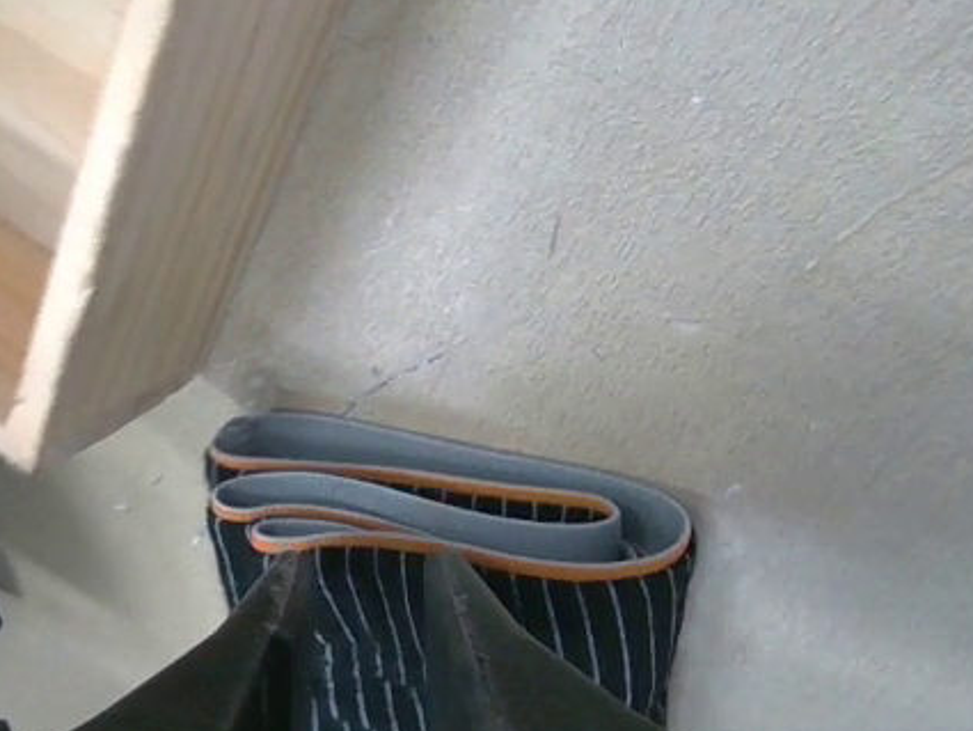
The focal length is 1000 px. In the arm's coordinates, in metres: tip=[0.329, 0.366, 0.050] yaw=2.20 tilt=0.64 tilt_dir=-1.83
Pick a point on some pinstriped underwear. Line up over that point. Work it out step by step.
Pinstriped underwear: at (365, 496)
Going straight down, the gripper lands at: (421, 517)
Gap right in the picture ~ -0.010 m
Gap up in the picture ~ 0.003 m
Picture right, in the arm's axes = (cos(yaw), sin(yaw)) = (cos(2.20), sin(2.20)) = (-0.589, 0.808)
Picture up, in the arm's axes = (-sin(yaw), cos(yaw)) = (-0.808, -0.589)
Move = gap right * picture right + gap up * picture up = -0.010 * (-0.589, 0.808) + 0.003 * (-0.808, -0.589) = (0.003, -0.010) m
Target = tip + move = (0.329, 0.366) + (0.003, -0.010) = (0.332, 0.356) m
Length of the move = sqrt(0.003**2 + (-0.010)**2) = 0.010 m
Lined up to begin with (within 0.02 m)? 0.010 < 0.02, so yes
